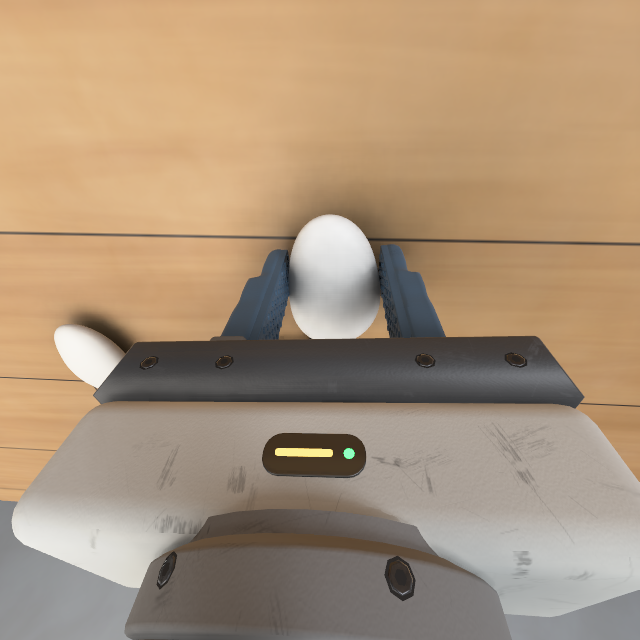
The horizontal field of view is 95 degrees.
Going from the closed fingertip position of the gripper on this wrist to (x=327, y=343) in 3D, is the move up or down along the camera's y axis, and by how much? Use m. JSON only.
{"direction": "down", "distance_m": 0.037}

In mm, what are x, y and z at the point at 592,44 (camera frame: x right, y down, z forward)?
(103, -104, 110)

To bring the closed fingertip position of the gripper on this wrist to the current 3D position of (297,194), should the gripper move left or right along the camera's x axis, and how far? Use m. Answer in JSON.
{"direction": "left", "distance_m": 0.020}

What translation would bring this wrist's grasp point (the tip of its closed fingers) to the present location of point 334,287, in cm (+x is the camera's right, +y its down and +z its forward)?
(-0.1, 1.5, -2.0)

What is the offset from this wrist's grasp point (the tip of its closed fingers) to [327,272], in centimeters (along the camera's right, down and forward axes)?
(-0.4, 0.9, -2.4)

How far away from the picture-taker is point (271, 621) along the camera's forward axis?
3.2 cm

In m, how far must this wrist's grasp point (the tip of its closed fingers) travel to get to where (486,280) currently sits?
0.094

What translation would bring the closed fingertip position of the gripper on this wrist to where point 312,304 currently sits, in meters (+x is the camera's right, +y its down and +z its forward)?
(-0.012, 0.023, -0.012)

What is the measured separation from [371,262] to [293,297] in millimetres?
43

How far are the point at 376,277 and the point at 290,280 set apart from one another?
43 mm

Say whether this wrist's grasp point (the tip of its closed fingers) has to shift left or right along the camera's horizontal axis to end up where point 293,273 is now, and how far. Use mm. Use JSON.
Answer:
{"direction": "left", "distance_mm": 21}

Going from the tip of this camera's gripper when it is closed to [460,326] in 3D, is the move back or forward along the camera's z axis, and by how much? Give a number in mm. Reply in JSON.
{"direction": "forward", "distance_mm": 38}

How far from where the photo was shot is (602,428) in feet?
0.860

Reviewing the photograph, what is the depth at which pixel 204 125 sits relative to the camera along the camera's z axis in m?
0.134

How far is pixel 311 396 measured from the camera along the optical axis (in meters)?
0.065

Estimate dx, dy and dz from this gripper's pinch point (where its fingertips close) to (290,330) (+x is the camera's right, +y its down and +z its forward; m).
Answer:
(-0.029, 0.039, 0.050)

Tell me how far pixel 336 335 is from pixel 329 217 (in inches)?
2.60

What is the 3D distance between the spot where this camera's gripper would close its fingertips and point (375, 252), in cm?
2.7

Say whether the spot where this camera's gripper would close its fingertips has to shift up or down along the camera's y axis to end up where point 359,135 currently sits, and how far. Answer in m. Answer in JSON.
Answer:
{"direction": "up", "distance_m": 0.053}

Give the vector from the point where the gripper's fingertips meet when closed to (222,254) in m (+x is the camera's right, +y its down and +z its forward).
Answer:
(-0.067, -0.008, 0.015)
